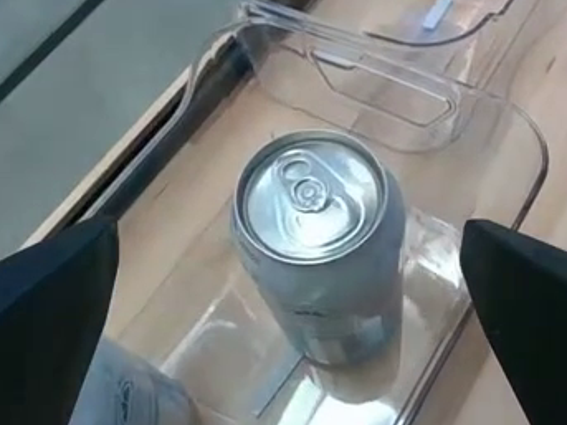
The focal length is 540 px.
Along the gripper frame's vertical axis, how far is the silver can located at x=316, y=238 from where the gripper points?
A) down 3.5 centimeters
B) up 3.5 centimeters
A
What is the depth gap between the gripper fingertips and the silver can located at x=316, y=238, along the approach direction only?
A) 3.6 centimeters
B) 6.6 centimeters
B
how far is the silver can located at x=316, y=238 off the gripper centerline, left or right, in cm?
right 1.5 centimeters
